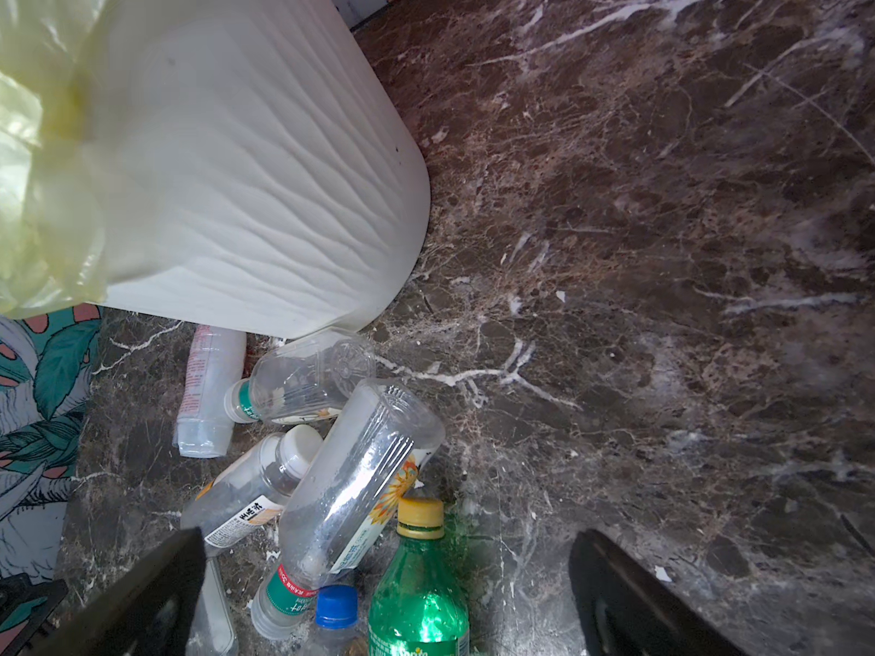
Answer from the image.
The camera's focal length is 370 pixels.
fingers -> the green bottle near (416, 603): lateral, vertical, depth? Right 1.9 centimeters, down 14.1 centimeters, forward 6.7 centimeters.
